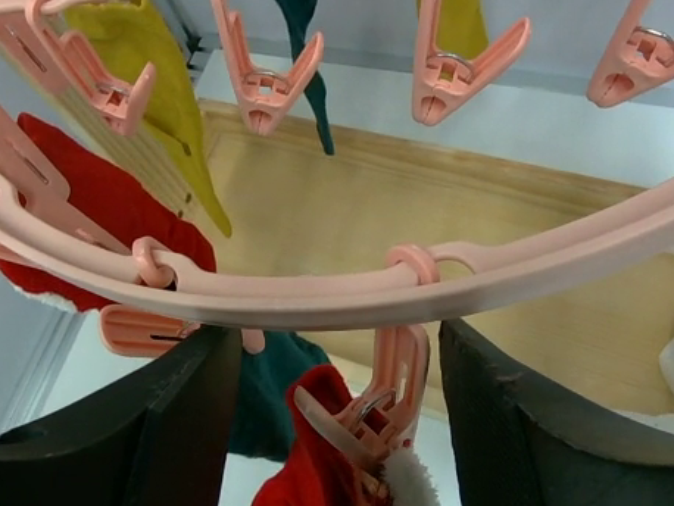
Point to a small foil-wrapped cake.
I don't see any small foil-wrapped cake in this image.
Check whether the camera can see a wooden base tray.
Yes.
